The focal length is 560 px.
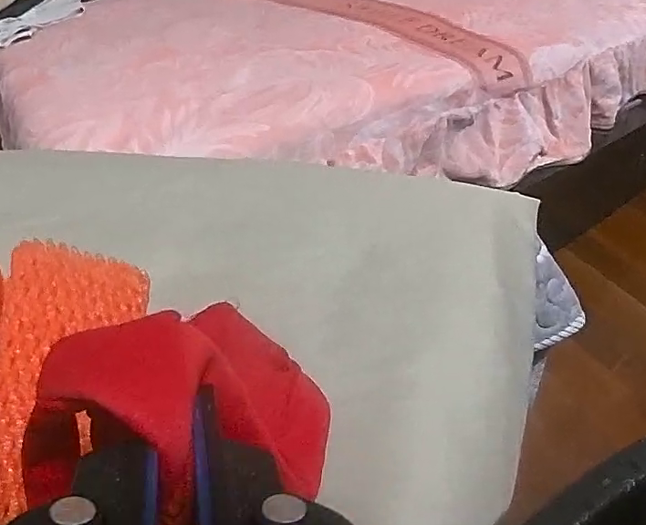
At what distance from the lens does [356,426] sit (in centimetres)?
24.7

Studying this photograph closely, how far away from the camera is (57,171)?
0.465 m

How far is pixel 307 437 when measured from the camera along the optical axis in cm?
23.1

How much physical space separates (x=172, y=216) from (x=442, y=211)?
0.627ft

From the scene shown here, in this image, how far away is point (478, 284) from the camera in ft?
1.057

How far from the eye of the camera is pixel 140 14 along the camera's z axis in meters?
1.175

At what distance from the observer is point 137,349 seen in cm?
11.1

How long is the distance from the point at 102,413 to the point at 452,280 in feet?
0.847

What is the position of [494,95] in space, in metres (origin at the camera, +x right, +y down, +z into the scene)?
(0.275, -0.249, 0.811)

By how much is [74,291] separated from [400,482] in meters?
0.161

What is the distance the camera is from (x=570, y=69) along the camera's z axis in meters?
0.898

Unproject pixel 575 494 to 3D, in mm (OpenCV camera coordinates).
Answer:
(105, 88, 193)

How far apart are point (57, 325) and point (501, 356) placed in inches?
8.60

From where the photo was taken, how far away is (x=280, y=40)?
877 mm

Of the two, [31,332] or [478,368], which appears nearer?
[31,332]

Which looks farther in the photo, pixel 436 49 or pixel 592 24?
pixel 592 24

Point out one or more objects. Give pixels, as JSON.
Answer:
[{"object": "red cloth", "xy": [247, 375]}]

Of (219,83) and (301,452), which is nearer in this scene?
(301,452)
